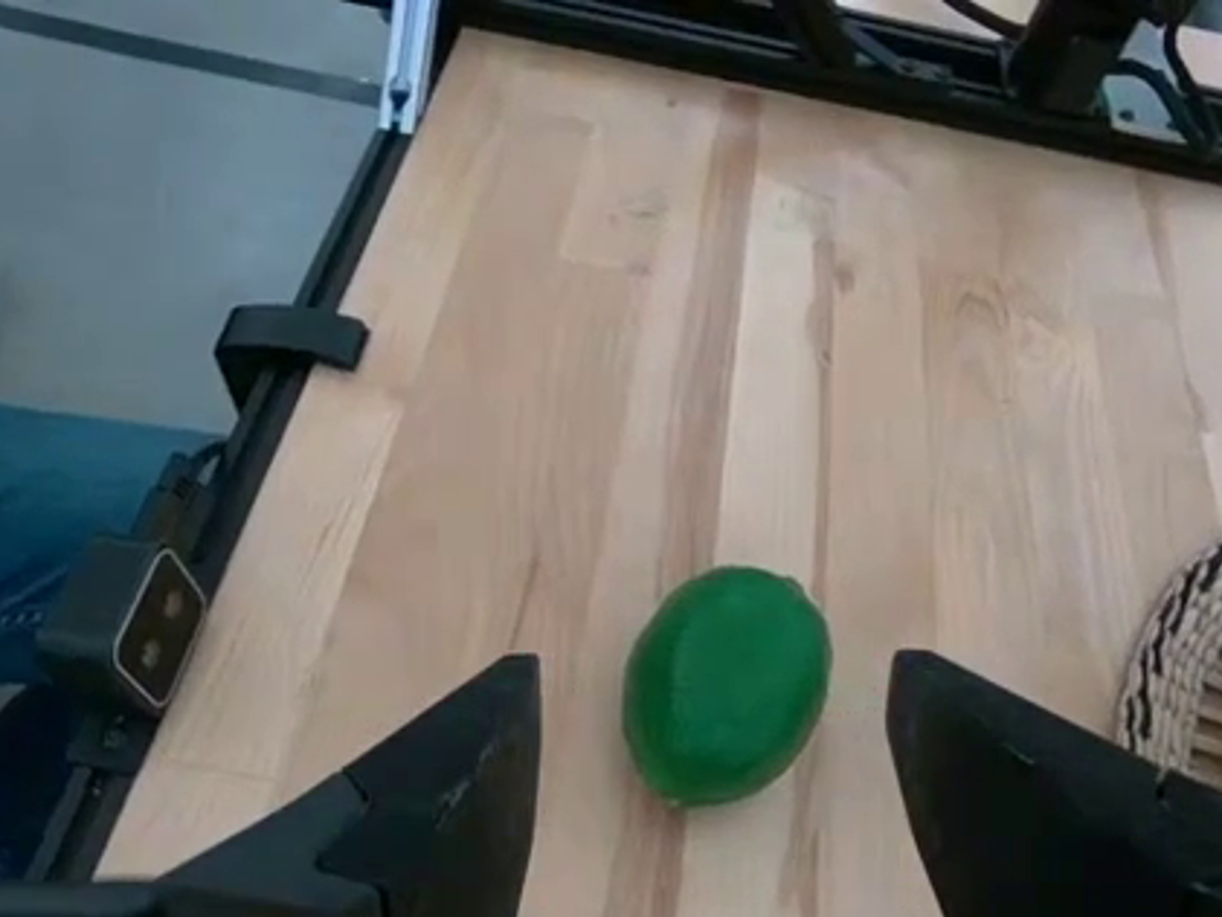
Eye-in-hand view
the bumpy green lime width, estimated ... 2.7 inches
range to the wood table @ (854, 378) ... 17.5 inches
